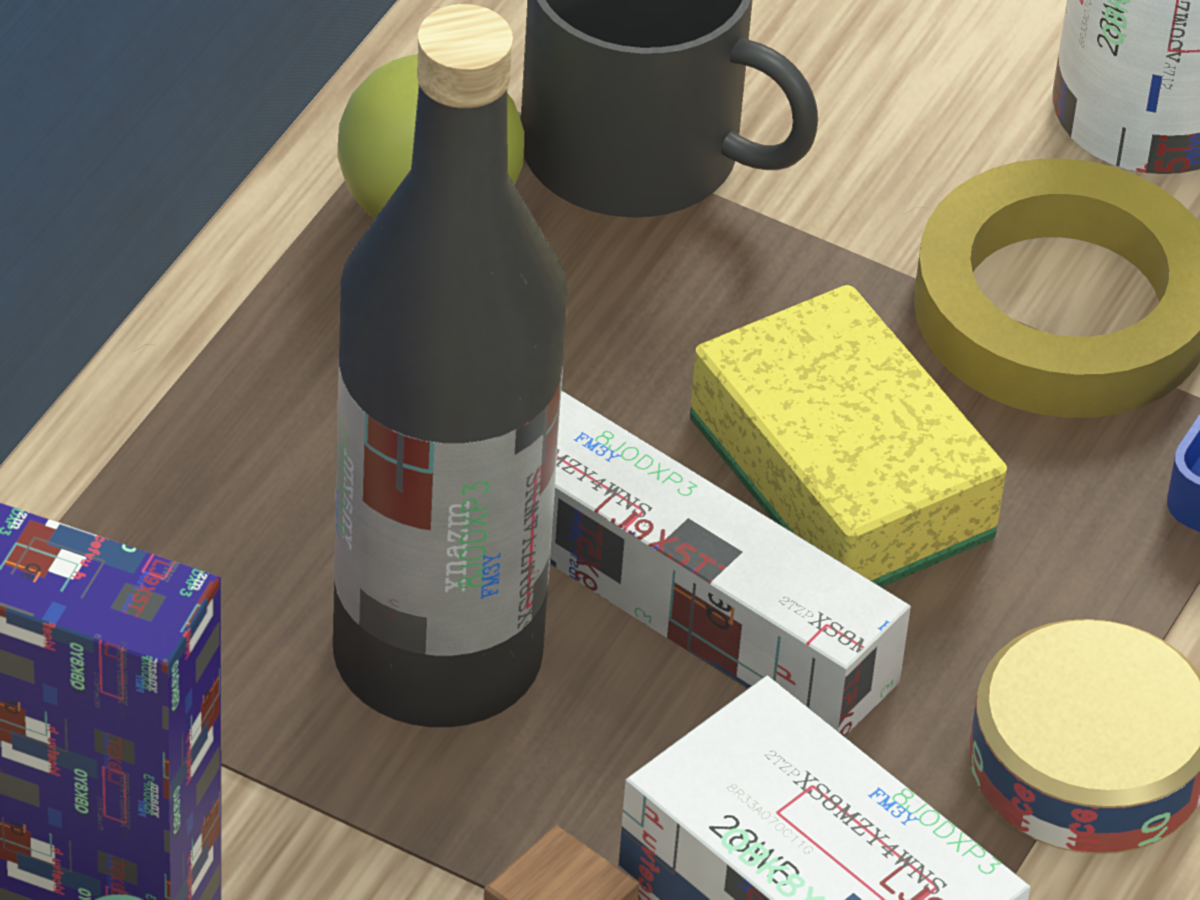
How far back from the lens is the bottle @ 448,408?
1.79 m, roughly.

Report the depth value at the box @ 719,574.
Depth: 1.91 m.

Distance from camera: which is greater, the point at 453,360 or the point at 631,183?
The point at 631,183 is further.

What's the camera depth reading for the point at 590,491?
About 1.93 m from the camera.

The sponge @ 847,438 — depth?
Looks like 1.96 m.

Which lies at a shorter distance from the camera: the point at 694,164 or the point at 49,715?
The point at 49,715, it seems.

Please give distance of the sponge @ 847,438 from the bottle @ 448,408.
Approximately 0.22 m.

